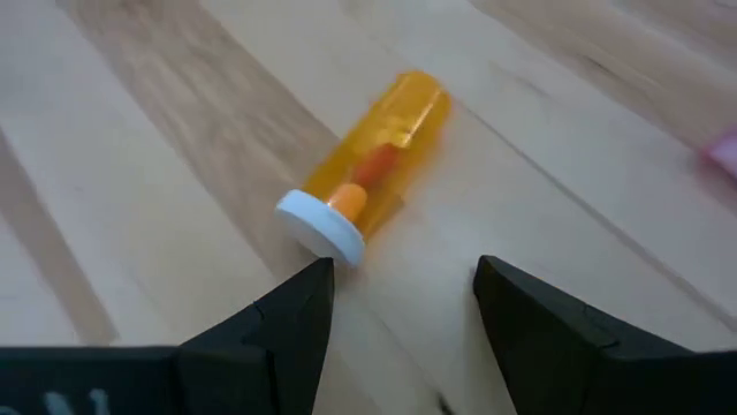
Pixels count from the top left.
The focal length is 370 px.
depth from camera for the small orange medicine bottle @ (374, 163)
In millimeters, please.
~112 mm

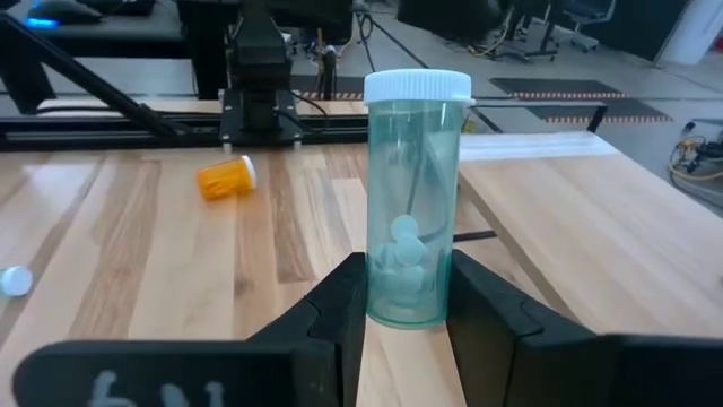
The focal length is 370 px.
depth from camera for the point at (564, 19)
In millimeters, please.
~4561 mm

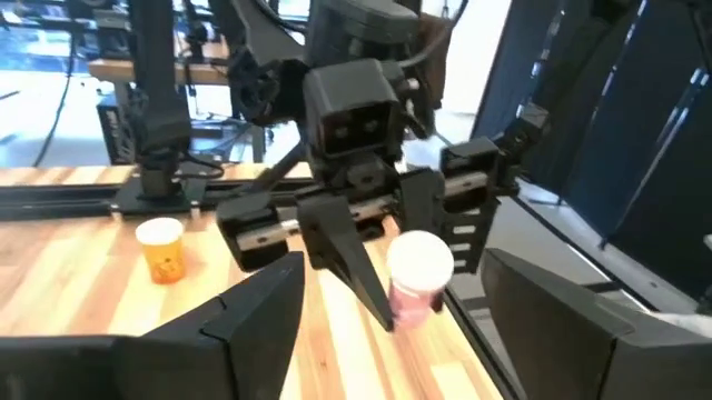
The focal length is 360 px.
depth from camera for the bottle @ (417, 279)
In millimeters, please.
~144 mm

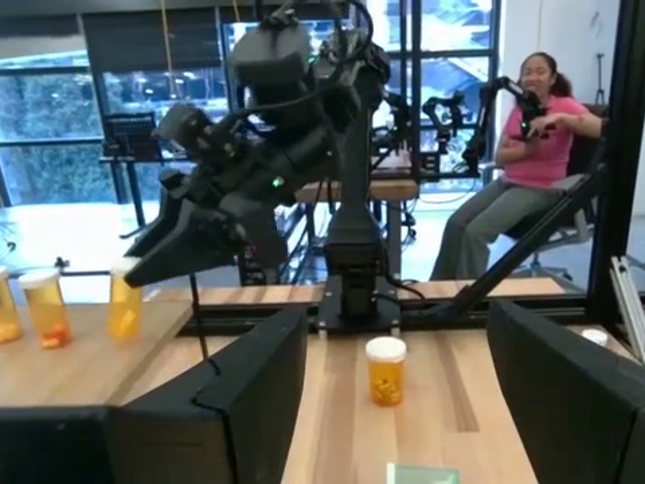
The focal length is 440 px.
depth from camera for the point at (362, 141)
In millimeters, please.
~615 mm

